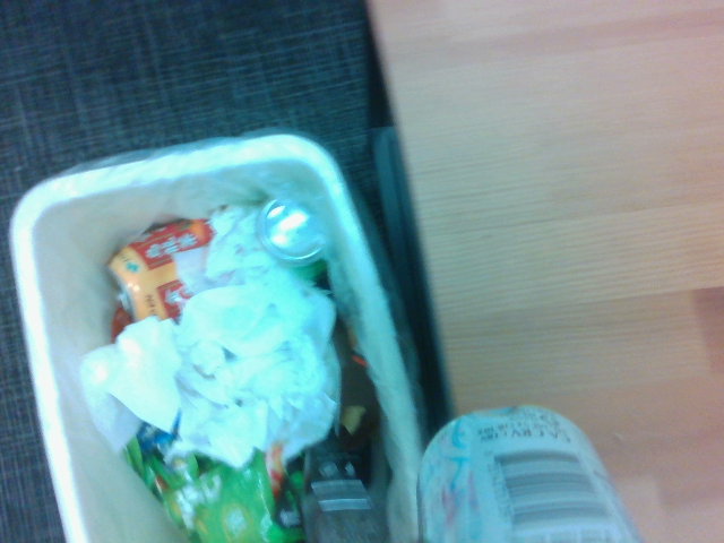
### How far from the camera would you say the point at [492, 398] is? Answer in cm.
34.6 centimeters, roughly.

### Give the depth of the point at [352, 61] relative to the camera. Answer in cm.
About 95.9 centimeters from the camera.

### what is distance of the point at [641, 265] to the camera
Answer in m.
Roughly 0.352 meters.

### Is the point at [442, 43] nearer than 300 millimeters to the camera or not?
No

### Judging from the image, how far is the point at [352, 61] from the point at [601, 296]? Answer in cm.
Straight line: 69.2 centimeters.

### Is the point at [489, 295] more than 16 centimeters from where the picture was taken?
Yes

